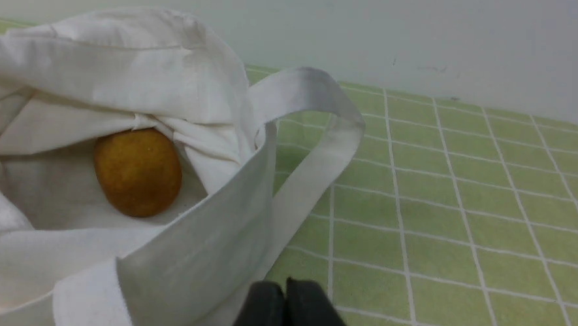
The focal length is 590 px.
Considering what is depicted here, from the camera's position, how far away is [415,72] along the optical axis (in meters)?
0.594

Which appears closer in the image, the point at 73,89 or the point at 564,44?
the point at 73,89

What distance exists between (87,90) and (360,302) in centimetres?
20.2

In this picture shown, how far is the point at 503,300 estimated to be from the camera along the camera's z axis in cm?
11.1

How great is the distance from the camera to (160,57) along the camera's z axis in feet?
1.177

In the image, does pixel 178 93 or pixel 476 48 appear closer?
pixel 178 93

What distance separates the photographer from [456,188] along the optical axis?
18.50 inches

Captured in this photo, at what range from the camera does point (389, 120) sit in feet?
1.784

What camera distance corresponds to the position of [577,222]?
478 millimetres

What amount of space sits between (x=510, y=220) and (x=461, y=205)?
39 mm

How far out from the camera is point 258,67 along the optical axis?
0.595 m

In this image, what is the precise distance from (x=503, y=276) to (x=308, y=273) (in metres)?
0.138

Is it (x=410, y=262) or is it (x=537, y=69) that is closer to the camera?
(x=410, y=262)

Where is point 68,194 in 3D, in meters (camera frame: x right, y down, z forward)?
(-0.138, 0.019, 0.364)

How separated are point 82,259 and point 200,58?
0.170 meters

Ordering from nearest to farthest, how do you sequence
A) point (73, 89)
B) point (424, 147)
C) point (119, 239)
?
point (119, 239) < point (73, 89) < point (424, 147)

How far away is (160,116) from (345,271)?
15.0 cm

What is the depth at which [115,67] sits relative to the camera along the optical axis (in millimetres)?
351

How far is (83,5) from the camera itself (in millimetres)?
559

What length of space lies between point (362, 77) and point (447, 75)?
8.2 centimetres

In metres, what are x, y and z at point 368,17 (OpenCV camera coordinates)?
(0.074, -0.135, 0.558)

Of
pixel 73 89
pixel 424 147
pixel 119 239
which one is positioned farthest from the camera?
pixel 424 147

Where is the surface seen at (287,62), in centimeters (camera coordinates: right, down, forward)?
(-0.1, -10.0, 59.1)
